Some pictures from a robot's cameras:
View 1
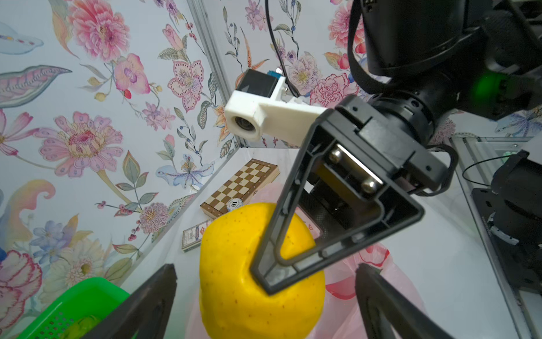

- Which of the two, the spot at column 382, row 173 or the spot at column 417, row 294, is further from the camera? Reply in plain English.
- The spot at column 417, row 294 is farther.
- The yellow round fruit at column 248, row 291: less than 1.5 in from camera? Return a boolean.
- False
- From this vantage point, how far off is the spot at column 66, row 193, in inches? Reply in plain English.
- Around 16.4 in.
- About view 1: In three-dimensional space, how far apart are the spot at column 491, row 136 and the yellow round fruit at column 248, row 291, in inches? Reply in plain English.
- Roughly 30.8 in.
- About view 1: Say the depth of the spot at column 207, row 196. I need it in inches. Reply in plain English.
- 25.6 in from the camera.
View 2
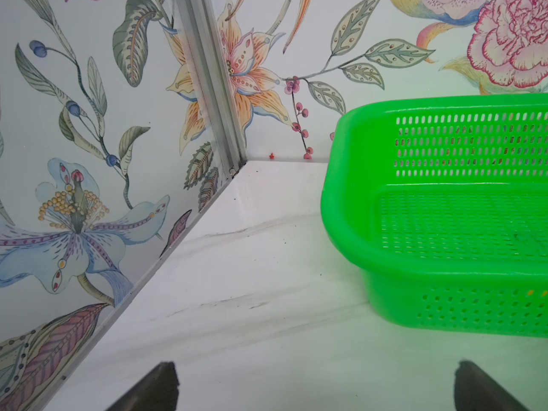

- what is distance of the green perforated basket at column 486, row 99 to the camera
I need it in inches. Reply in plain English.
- Estimated at 11.7 in.
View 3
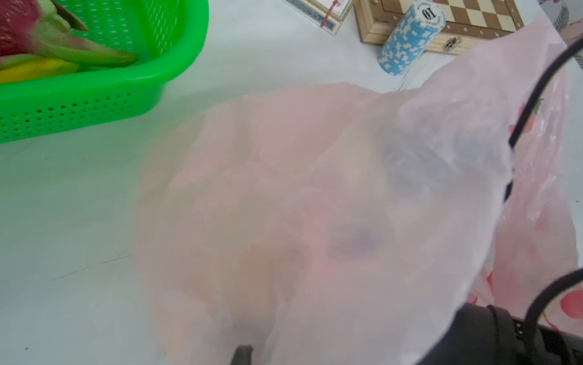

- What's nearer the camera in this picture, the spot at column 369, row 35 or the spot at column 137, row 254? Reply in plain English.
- That's the spot at column 137, row 254.
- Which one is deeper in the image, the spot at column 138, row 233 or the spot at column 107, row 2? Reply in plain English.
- Looks like the spot at column 107, row 2.
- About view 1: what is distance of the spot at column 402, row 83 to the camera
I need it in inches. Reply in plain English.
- The camera is 6.0 in from the spot at column 402, row 83.
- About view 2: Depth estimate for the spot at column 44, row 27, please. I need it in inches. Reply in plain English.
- It's roughly 11.2 in from the lens.
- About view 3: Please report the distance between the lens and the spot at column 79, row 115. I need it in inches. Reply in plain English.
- The camera is 8.7 in from the spot at column 79, row 115.
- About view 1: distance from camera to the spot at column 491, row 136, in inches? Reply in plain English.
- Estimated at 21.6 in.
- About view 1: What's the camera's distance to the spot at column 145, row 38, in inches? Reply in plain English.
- Approximately 20.9 in.
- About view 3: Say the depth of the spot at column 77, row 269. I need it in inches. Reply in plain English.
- Estimated at 8.6 in.
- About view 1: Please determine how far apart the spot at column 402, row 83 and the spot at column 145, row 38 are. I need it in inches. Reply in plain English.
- The distance is about 25.8 in.
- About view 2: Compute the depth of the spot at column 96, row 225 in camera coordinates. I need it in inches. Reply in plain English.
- Close to 13.1 in.
